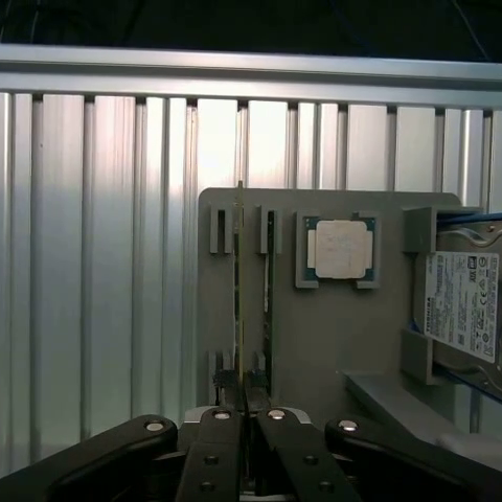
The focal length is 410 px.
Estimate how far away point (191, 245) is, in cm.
32.5
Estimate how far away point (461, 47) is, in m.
1.162
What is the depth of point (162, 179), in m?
0.324
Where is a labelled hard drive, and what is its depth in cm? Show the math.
Location: (484, 288)
Endpoints: (483, 217), (483, 391)
Size in pixels = 391 − 217 = 174 px
True size ≈ 10.4 cm
Depth = focal length × true size ÷ size in pixels = 410 × 10.4 ÷ 174 = 24.5 cm
